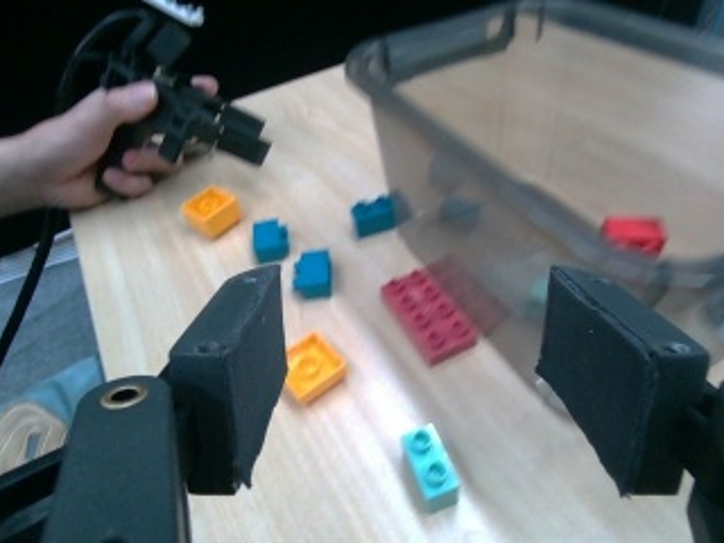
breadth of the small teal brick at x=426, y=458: 1.6 centimeters
